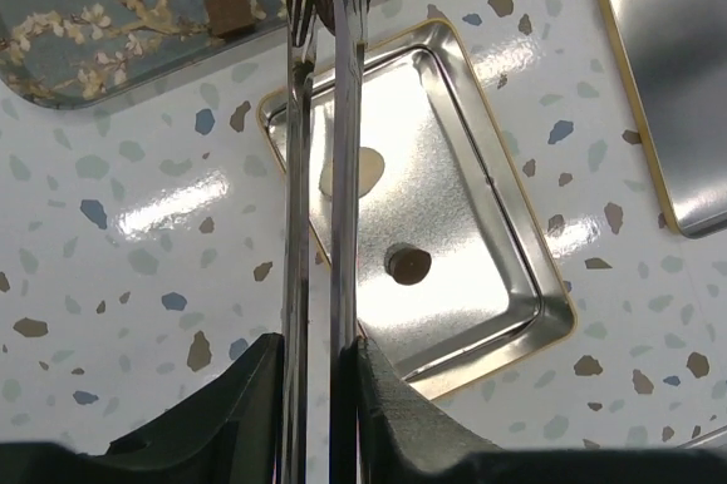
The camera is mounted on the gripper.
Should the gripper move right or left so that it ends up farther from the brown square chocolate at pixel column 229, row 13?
Right.
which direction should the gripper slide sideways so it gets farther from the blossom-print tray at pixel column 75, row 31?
Right.
